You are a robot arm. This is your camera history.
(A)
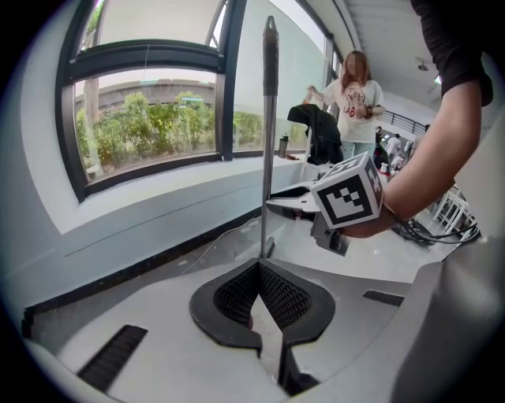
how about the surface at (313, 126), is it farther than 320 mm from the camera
yes

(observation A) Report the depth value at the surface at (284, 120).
1094 mm

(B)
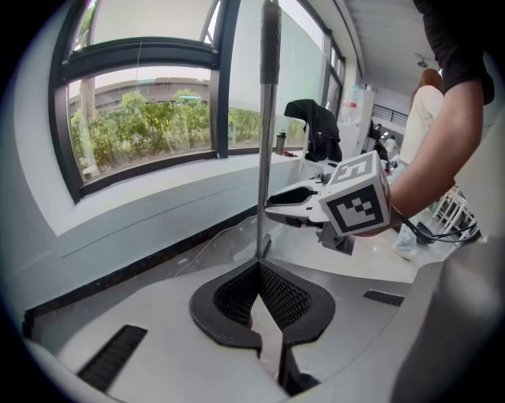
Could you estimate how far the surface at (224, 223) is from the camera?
690 mm

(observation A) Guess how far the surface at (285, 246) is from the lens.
692 mm

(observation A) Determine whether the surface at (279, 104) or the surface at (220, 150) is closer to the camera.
the surface at (220, 150)

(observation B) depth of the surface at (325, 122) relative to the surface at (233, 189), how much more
109 mm

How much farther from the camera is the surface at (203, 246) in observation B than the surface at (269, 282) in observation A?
527 mm

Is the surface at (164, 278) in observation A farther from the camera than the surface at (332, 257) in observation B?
no

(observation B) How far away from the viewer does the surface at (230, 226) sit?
744 mm

